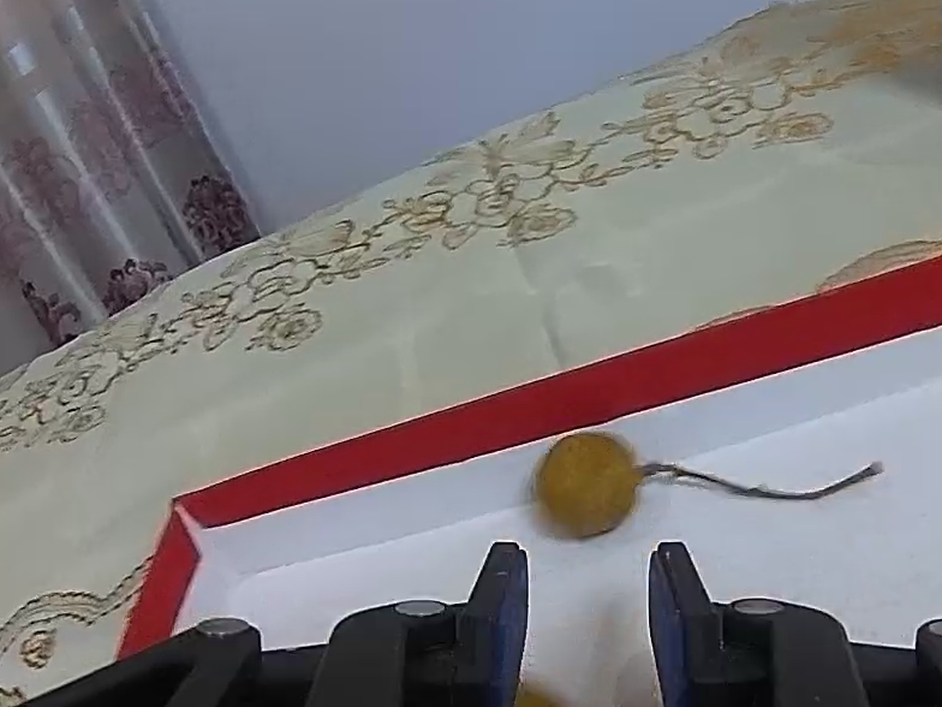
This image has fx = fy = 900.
> If this picture were projected onto a translucent screen, which side would the thin stem seen at x=650, y=470 be on for someone watching from behind it: right or left?
Left
> Which way should the camera pan to push the thin stem seen at x=650, y=470 further from the centre of the view, right or left?
Left
